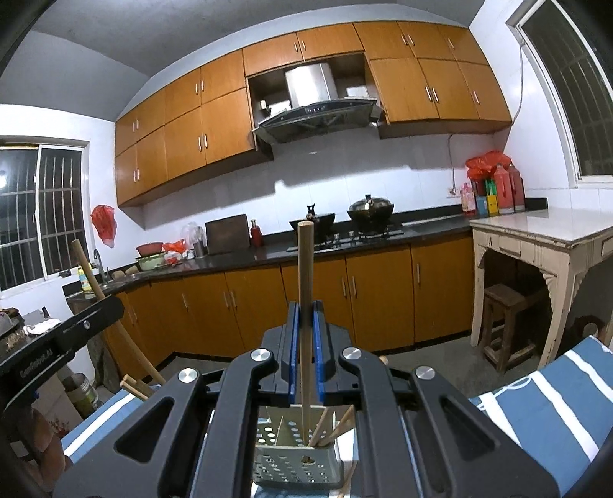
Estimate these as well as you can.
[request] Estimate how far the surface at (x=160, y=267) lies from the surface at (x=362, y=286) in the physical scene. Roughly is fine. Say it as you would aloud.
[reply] One hundred seventy centimetres
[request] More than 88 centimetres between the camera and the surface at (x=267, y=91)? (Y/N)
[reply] Y
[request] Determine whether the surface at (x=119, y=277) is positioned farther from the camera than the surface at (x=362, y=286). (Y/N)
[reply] Y
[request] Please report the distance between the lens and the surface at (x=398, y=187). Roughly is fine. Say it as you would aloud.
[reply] One hundred seventy-three centimetres
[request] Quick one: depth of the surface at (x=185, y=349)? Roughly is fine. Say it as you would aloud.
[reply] One hundred sixty-eight centimetres
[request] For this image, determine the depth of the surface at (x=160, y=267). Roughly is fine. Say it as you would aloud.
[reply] One hundred eighty-two centimetres
